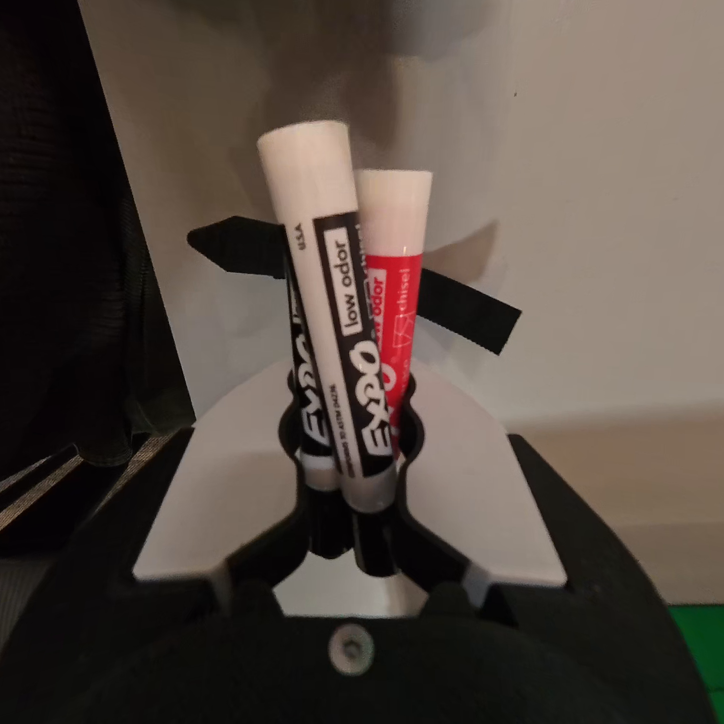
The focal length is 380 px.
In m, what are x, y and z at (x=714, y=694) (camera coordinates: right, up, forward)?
(0.175, -0.166, 0.185)

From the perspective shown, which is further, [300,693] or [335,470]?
[335,470]

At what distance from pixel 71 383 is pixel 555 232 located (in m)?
0.296

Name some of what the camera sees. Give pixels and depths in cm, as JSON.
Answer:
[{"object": "grey table", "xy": [638, 174], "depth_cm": 16.3}, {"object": "black strap", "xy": [465, 312], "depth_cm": 17.3}]

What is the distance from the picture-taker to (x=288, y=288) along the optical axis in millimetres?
102

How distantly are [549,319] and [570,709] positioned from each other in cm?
16.7

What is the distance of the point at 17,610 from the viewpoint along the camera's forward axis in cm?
22.5

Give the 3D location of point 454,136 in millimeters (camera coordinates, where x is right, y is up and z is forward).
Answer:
(37, 91, 164)

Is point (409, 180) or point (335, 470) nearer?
point (409, 180)

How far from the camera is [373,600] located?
0.262 meters

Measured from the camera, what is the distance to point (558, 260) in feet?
0.579

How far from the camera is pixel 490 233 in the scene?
17.5 cm

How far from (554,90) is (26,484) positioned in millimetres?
648

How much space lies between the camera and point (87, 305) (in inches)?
9.27

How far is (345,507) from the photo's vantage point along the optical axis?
0.117 metres

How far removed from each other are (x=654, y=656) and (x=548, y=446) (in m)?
0.167

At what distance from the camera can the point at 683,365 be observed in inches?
7.35

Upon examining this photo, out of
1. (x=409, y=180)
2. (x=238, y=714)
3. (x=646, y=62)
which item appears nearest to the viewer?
(x=238, y=714)
